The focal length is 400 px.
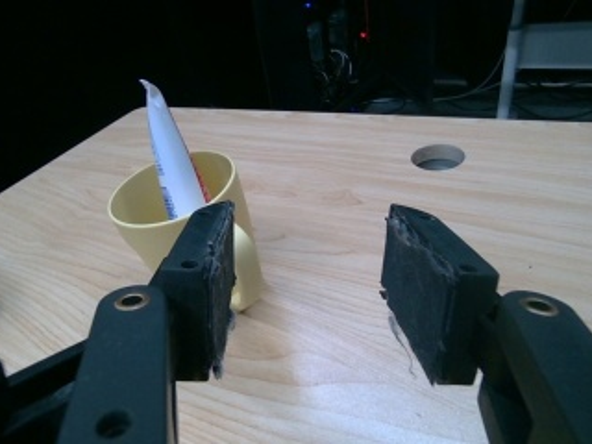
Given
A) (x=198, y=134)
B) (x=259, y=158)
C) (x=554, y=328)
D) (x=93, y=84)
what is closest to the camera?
(x=554, y=328)

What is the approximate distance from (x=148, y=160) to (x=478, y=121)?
409 mm

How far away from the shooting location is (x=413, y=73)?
1.63 m

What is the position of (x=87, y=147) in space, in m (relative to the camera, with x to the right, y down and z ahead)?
(-0.333, -0.120, 0.626)

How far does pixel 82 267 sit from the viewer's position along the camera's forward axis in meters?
0.38

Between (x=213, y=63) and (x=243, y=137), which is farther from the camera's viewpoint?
(x=213, y=63)

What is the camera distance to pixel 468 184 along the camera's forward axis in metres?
0.36

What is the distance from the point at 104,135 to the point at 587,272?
658 mm

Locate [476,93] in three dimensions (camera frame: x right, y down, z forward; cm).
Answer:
(84.6, -60.5, 192.2)

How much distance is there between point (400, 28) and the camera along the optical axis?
1.60m

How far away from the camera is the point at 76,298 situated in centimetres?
34.4

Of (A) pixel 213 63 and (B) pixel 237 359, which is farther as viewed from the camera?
(A) pixel 213 63

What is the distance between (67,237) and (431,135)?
41.1 cm

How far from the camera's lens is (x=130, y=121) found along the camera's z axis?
26.75 inches

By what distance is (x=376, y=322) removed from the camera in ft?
0.88

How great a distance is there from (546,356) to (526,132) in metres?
0.41

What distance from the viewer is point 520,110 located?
71.05 inches
